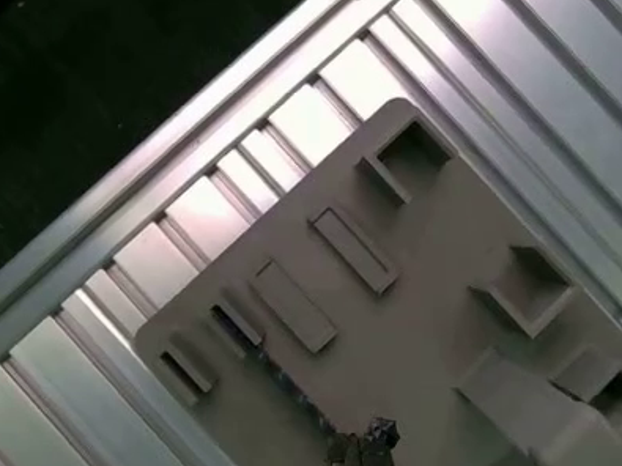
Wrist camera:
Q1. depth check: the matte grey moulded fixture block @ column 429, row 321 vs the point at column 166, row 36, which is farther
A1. the point at column 166, row 36

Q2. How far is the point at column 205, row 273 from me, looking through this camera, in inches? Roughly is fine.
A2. about 14 in

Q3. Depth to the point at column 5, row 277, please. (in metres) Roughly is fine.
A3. about 0.36 m

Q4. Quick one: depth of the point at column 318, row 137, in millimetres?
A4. about 358 mm

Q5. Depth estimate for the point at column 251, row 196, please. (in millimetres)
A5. about 358 mm

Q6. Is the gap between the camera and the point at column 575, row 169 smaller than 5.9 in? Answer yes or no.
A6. no

